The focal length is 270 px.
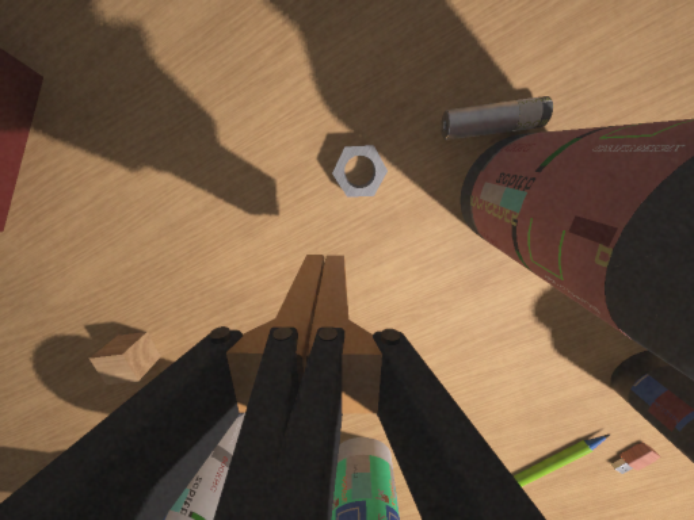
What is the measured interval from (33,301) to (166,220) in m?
0.126

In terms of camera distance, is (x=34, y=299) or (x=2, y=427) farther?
(x=2, y=427)

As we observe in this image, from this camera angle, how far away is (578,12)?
127 millimetres

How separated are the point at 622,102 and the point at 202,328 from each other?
0.292 meters

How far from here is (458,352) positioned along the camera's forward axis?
20.6 cm

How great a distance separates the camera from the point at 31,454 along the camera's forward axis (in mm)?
258

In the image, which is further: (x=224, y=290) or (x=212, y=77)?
(x=224, y=290)

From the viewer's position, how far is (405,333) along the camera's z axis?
199mm

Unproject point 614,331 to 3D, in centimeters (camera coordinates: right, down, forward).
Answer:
(19.6, 5.2, 19.7)

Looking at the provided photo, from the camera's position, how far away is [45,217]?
0.168 m

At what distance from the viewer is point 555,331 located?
19.7 centimetres

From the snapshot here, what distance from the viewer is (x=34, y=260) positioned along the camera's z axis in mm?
180

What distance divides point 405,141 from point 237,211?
0.354 ft

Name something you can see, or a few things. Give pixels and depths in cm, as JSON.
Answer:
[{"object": "bottle", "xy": [599, 222], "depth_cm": 7.1}, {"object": "block", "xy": [125, 358], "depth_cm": 18.1}, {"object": "battery", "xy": [496, 118], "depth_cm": 13.2}, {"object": "pen", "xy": [559, 459], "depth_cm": 24.3}, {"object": "nut", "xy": [376, 180], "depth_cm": 14.5}, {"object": "USB stick", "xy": [636, 458], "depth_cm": 23.8}]

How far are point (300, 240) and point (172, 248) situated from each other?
8.4 centimetres

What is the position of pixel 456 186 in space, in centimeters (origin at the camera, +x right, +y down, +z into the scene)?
(6.4, -4.4, 15.8)

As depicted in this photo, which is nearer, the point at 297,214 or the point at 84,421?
the point at 297,214

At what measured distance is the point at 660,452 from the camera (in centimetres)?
24.8
